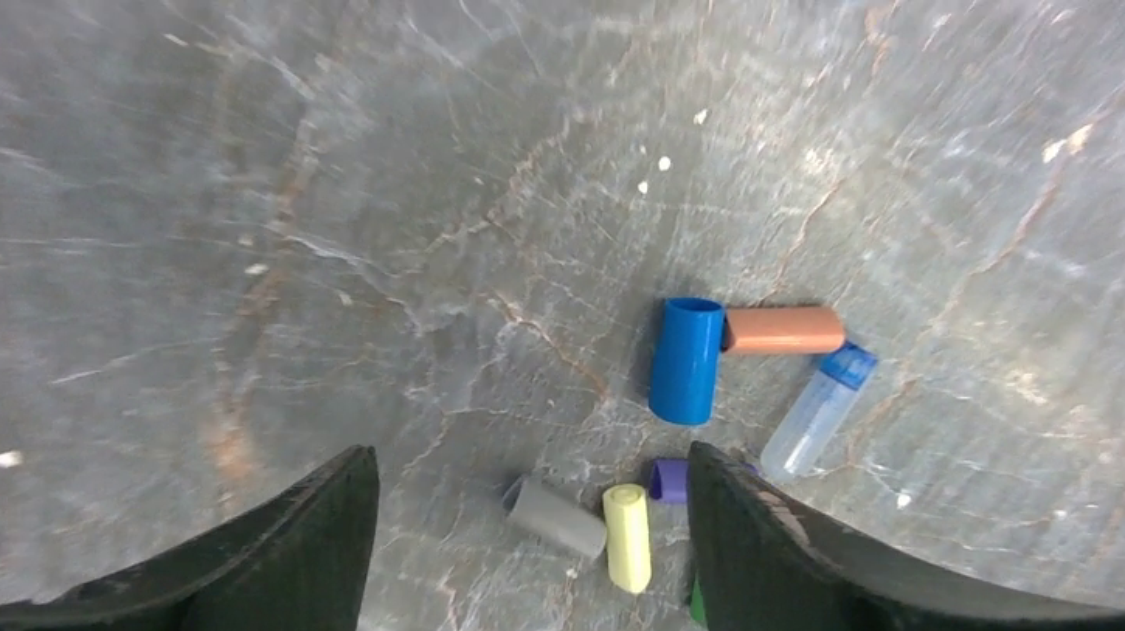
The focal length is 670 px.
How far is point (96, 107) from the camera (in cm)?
14.5
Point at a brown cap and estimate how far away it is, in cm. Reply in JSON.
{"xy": [764, 329], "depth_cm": 17.3}
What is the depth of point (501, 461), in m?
0.189
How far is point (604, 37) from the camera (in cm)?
15.2
